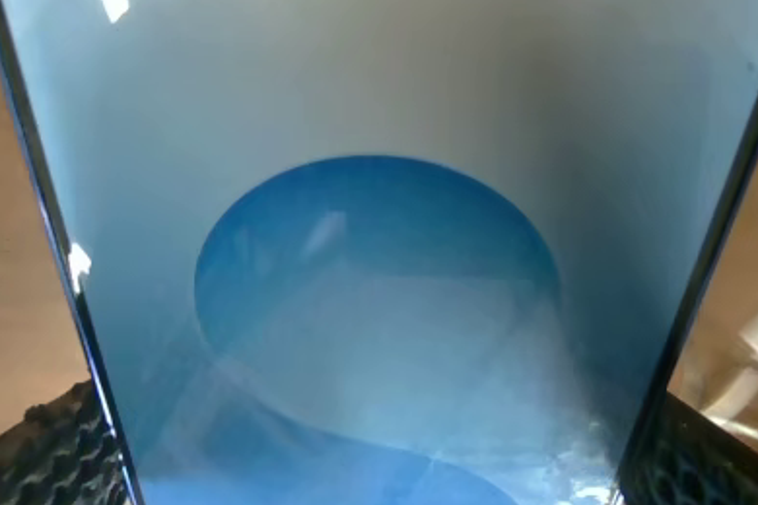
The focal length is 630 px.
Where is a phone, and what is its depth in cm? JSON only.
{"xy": [397, 70], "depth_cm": 5.9}
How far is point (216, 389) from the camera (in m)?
0.08
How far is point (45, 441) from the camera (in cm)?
7.1
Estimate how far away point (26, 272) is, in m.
0.18
